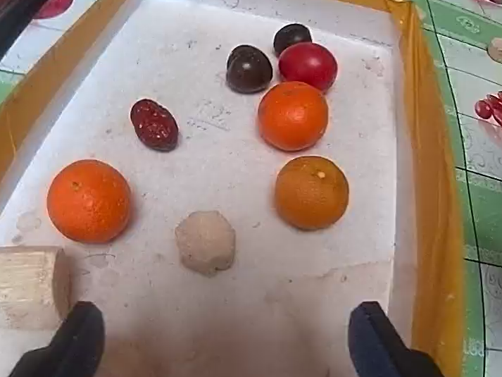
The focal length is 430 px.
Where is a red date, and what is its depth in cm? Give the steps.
Pixel: (154, 124)
Endpoints: (136, 101), (172, 149)
Size in pixels = sqrt((172 - 136)**2 + (149 - 101)**2) = 60 px
Physical size ~ 3.0 cm
Distance = focal length * physical size / size in pixels = 430 * 3.0 / 60 = 21.5 cm
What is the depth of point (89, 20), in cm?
22.1
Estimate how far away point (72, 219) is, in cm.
16.2
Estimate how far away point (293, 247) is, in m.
0.186
